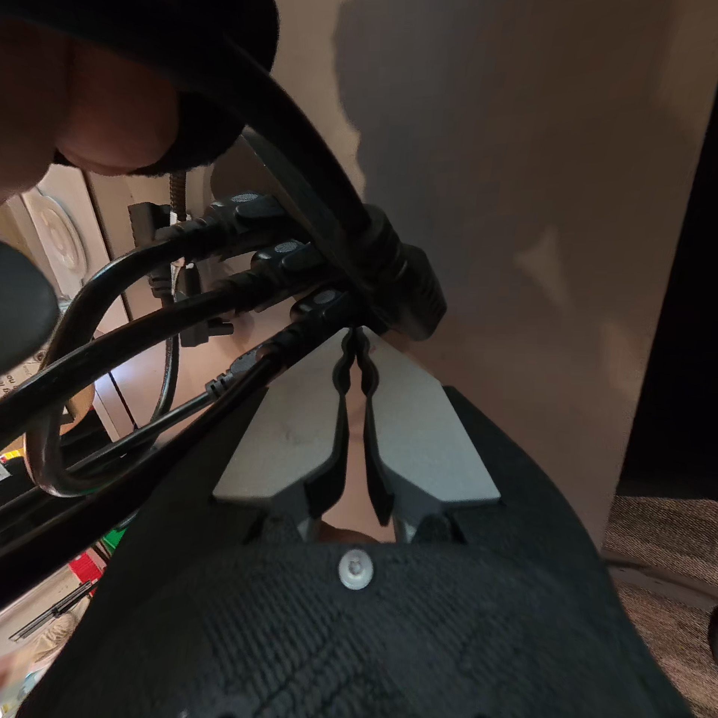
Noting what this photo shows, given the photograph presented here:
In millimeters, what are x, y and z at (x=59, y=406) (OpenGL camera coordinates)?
(-70, -11, -71)

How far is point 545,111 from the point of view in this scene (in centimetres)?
10.6

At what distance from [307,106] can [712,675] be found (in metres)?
1.755

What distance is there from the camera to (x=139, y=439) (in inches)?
4.65

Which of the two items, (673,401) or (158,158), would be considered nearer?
(158,158)

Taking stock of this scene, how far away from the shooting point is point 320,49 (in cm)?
13.5

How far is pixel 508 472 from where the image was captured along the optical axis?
7.0 cm

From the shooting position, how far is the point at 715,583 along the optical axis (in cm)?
83.0

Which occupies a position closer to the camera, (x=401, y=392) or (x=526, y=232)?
(x=401, y=392)

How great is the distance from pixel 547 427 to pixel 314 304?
0.419 ft

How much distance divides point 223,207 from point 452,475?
0.141m

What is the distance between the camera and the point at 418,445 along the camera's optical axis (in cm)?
7.6

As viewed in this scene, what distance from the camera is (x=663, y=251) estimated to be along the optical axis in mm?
104

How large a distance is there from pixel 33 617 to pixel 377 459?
462.3 centimetres

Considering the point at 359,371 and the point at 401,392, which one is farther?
the point at 359,371

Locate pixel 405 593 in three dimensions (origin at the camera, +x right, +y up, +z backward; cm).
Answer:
(0.7, -3.7, -4.7)

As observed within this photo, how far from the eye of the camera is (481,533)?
5.8 cm

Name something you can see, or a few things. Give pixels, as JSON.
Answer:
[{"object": "strip", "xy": [268, 155]}]
